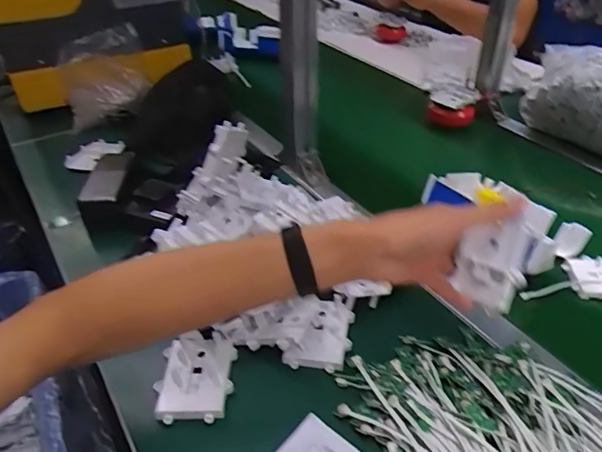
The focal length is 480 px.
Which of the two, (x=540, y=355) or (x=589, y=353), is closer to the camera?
(x=540, y=355)

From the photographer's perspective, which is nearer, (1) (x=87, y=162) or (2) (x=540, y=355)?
(2) (x=540, y=355)

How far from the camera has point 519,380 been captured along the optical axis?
0.431 metres

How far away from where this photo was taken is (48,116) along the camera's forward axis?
0.880 metres

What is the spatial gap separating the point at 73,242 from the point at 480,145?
0.749m

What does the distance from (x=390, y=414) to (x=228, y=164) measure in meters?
0.321

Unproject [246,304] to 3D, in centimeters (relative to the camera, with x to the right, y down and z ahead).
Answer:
(-4.4, 6.3, 39.0)

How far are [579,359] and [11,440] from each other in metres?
1.005

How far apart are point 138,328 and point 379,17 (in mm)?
1201

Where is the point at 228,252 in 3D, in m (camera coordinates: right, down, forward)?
(-0.056, 0.020, 0.380)

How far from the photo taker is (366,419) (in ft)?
1.396

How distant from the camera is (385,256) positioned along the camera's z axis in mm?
373

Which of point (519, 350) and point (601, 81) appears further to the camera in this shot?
point (601, 81)

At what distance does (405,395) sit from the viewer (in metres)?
0.425

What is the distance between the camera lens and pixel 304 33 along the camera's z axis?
0.617 meters

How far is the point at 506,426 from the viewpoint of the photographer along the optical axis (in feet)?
1.325

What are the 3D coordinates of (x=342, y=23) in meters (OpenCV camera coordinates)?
(0.117, -0.567, 1.343)

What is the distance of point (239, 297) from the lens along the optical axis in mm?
385

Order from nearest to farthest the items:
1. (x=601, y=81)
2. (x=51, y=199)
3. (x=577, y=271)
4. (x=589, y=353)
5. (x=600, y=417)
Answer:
(x=600, y=417) → (x=577, y=271) → (x=51, y=199) → (x=601, y=81) → (x=589, y=353)

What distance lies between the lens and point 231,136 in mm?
550

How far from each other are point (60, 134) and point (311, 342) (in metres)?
0.635

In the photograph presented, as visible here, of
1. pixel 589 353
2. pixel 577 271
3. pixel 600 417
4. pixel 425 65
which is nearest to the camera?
pixel 600 417

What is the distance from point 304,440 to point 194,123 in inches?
27.17
